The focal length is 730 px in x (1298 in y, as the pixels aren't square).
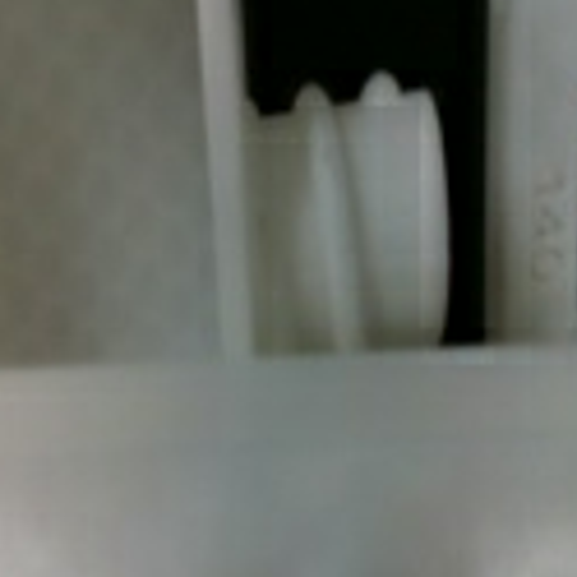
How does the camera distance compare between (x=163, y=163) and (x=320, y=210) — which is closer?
(x=320, y=210)

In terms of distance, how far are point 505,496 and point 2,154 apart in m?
0.090

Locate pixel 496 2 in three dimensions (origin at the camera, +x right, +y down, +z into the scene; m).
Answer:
(0.033, -0.026, 0.119)

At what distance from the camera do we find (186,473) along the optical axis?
71mm

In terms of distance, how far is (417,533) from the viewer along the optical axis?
2.83 inches

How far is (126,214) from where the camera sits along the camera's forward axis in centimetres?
12.6

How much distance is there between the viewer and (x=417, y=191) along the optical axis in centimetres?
9.2

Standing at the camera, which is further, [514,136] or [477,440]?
[514,136]

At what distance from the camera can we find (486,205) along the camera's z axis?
12.5 cm

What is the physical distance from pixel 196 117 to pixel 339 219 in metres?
0.042

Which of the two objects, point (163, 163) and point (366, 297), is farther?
point (163, 163)

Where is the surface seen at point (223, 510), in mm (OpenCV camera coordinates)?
(-6, 12, 71)

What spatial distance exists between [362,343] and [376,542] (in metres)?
0.022

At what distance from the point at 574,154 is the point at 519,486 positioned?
0.059 metres

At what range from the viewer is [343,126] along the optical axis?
0.094 meters

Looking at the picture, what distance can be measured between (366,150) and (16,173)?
64 millimetres

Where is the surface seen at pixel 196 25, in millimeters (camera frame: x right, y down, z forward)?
(-15, -24, 121)

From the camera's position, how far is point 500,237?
123 millimetres

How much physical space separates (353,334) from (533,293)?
0.152 feet

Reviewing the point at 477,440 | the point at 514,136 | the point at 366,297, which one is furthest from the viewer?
the point at 514,136

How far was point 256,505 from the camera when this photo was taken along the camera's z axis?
2.80 inches

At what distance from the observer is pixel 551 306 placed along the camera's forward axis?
0.124 meters

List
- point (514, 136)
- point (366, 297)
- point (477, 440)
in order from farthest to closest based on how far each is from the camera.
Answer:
point (514, 136), point (366, 297), point (477, 440)
